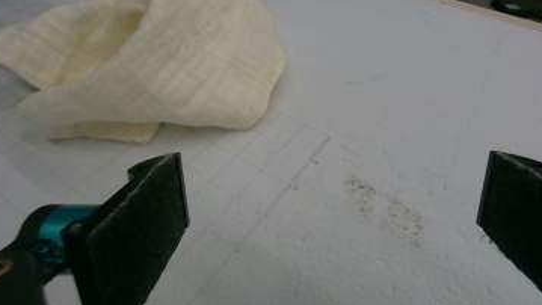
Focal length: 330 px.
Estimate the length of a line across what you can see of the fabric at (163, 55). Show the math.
Actual size ≈ 16.9 cm
Opposite edges: (21, 75), (278, 39)
Size in pixels = √((278 - 21)² + (75 - 39)²) = 260 px
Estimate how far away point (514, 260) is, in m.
0.083
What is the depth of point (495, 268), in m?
0.162
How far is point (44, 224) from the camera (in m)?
0.067
